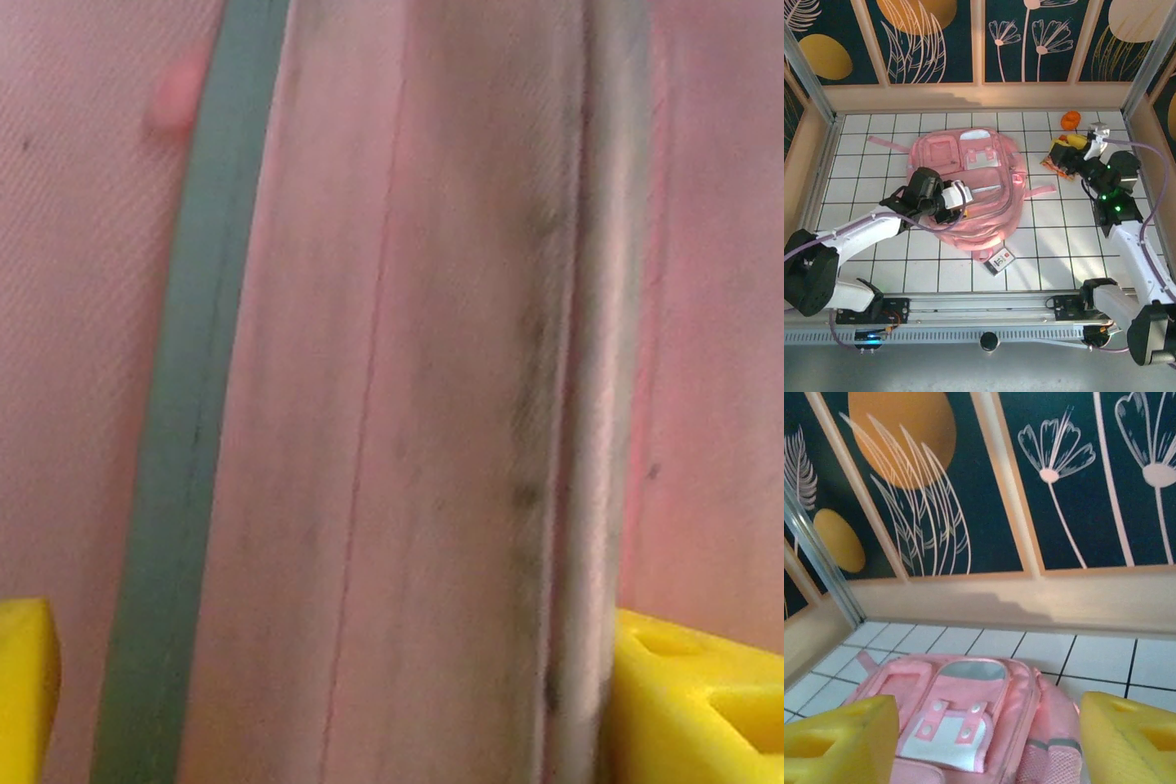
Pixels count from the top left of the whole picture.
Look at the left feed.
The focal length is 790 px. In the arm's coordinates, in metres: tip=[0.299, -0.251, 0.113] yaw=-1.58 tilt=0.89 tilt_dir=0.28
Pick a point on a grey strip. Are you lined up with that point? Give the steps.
Grey strip: at (188, 375)
Going straight down, the gripper lands at: (311, 643)
Offset right in the picture ≈ -0.018 m
Offset up in the picture ≈ 0.037 m
Picture right, in the arm's axes = (cos(yaw), sin(yaw)) = (cos(-1.58), sin(-1.58)) = (-0.009, -1.000)
Picture up, in the arm's axes = (-sin(yaw), cos(yaw)) = (1.000, -0.009)
Move = offset right · picture right + offset up · picture up = -0.018 · (-0.009, -1.000) + 0.037 · (1.000, -0.009) = (0.037, 0.018) m
New position = tip + move = (0.299, -0.251) + (0.037, 0.018) = (0.336, -0.233) m
Distance to move = √(0.037² + 0.018²) = 0.041 m
Lined up (within 0.02 m)? 0.041 ≥ 0.02, so no
